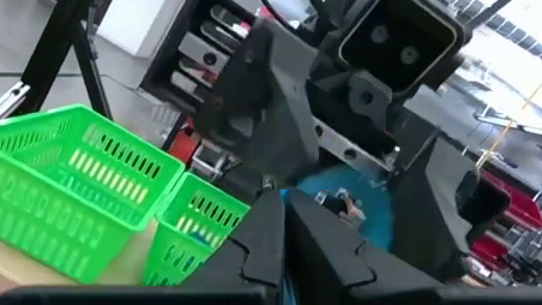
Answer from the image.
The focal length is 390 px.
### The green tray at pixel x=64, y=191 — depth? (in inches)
8.1

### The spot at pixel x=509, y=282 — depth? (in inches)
103.8

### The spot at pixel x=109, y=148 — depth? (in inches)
13.5

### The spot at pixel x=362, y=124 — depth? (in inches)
7.9

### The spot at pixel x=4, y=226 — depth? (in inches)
8.6

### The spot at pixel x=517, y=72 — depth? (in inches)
165.4

